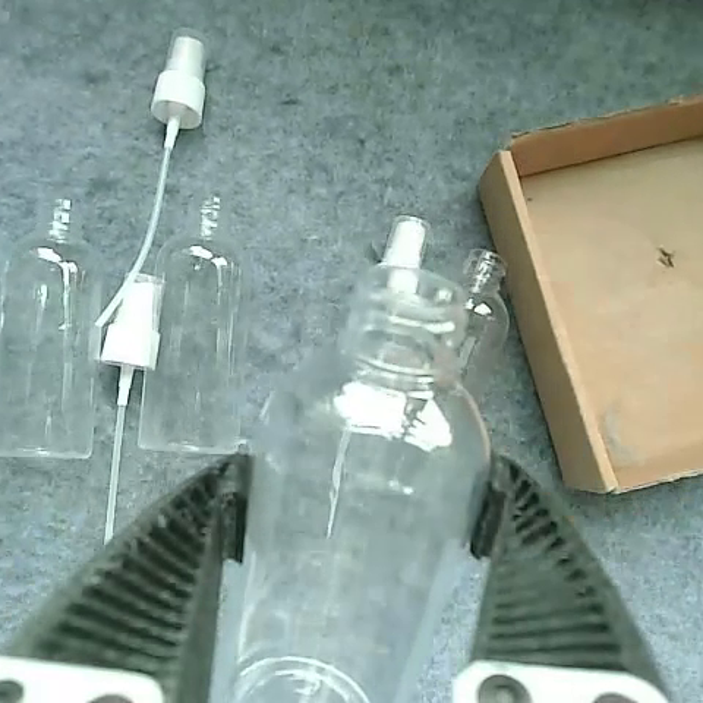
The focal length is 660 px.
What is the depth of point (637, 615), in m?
0.300
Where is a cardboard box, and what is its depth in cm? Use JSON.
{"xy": [636, 220], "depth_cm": 32.6}
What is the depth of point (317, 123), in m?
0.324
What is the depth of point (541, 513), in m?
0.111
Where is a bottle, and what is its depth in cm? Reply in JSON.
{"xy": [44, 362], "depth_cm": 29.9}
